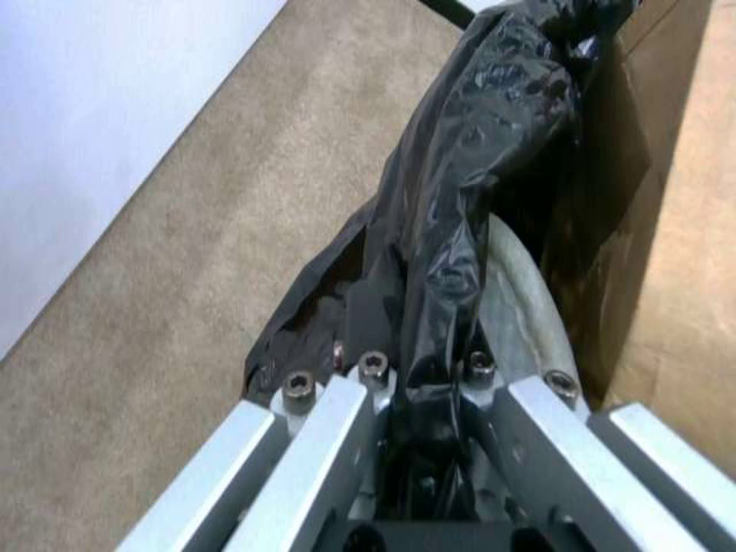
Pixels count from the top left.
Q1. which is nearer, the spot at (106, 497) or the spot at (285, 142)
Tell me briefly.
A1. Should be the spot at (106, 497).

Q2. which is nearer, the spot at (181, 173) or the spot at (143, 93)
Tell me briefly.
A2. Should be the spot at (143, 93).

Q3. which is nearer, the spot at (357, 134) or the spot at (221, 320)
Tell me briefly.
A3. Should be the spot at (221, 320).

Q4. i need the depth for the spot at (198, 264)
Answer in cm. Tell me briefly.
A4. Approximately 57.0 centimeters.

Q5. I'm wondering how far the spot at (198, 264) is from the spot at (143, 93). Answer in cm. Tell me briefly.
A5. They're about 18.9 centimeters apart.

